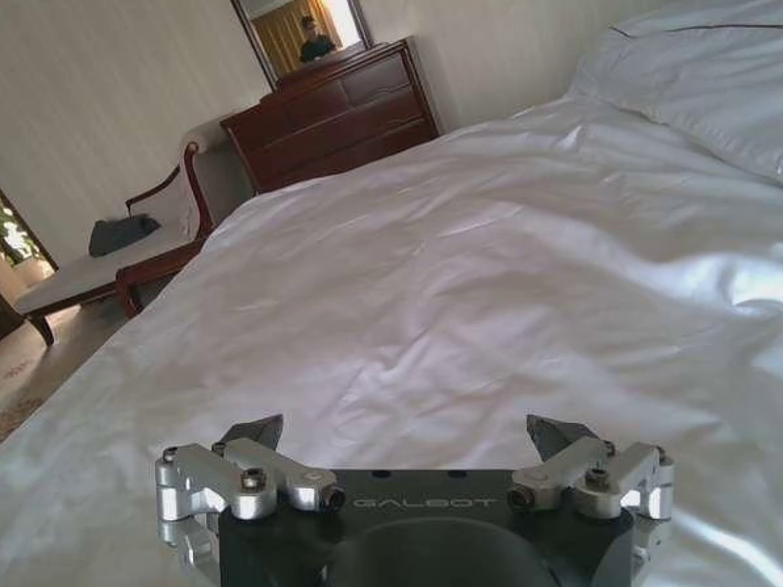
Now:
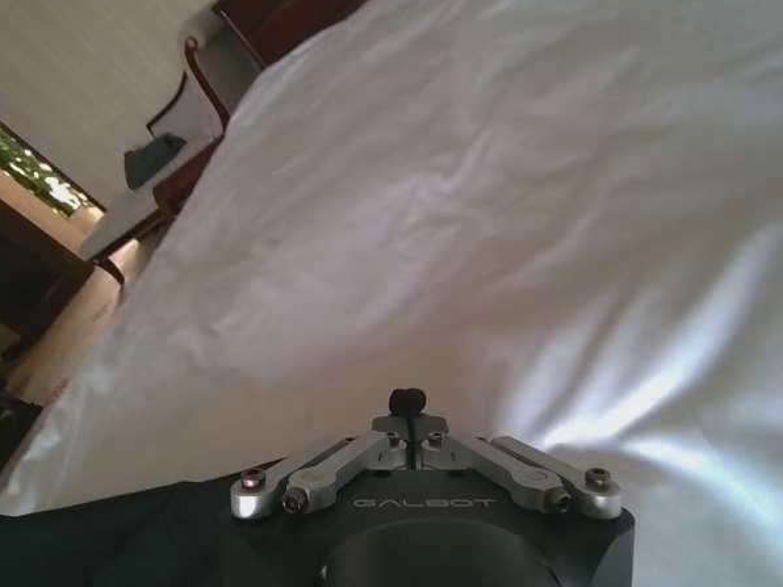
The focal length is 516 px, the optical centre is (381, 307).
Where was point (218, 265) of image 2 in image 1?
[169, 386]
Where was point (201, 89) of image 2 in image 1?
[190, 187]
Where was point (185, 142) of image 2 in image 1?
[159, 226]
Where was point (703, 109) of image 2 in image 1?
[581, 378]
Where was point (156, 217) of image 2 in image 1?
[109, 289]
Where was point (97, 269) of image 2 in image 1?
[27, 324]
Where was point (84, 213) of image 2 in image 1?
[33, 264]
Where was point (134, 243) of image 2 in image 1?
[76, 308]
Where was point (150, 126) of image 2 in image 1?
[129, 204]
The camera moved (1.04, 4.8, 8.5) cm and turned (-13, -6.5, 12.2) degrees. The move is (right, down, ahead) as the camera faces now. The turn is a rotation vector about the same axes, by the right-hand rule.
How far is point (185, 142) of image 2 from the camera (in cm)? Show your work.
In image 1: (159, 226)
Lens distortion: small
Without the rotation = (159, 226) rotated by (13, 6.5, -12.2) degrees = (191, 151)
Parallax in y = 151 - 142 = 9 px, too small to triangulate
Depth by eye ~ 359.8 cm
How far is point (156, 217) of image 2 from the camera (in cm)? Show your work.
In image 1: (109, 289)
Lens distortion: small
Without the rotation = (109, 289) rotated by (13, 6.5, -12.2) degrees = (165, 225)
Parallax in x = 165 - 156 = 9 px, too small to triangulate
Depth by eye ~ 327.4 cm
